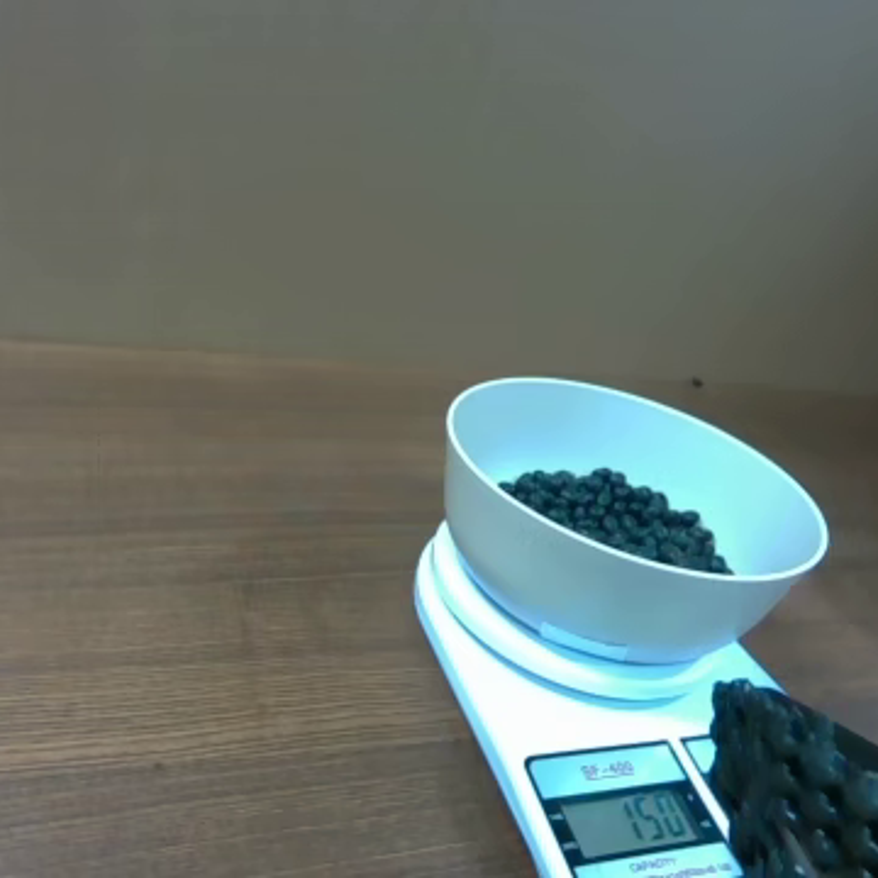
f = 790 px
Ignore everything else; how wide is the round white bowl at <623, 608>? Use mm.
135 mm
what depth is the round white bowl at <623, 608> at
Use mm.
292 mm
